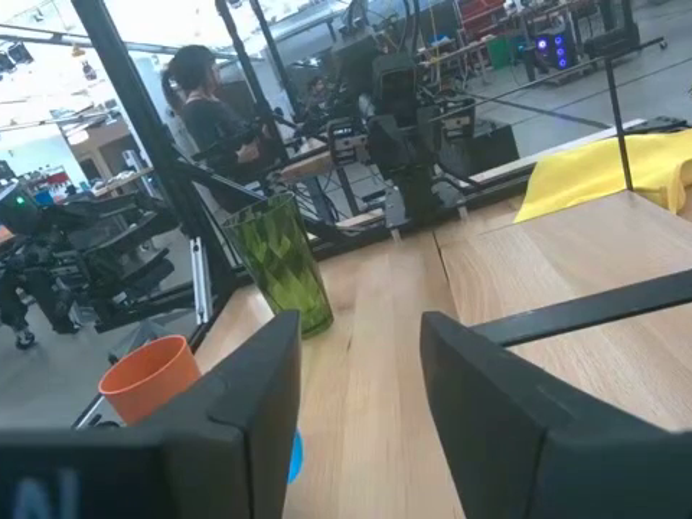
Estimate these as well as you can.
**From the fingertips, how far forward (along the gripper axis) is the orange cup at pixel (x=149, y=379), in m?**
About 0.208 m, forward only.

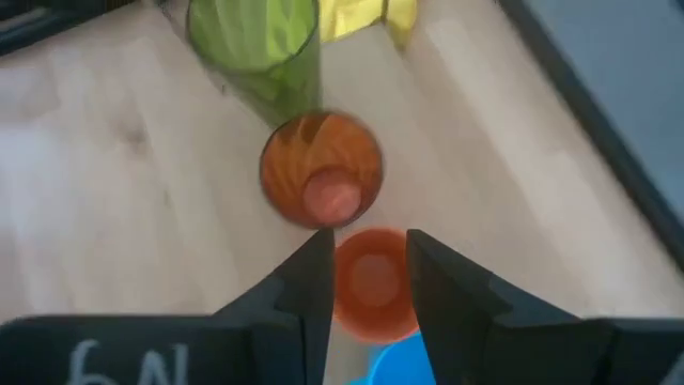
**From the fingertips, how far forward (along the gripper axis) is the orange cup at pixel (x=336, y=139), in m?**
About 0.202 m, forward only.

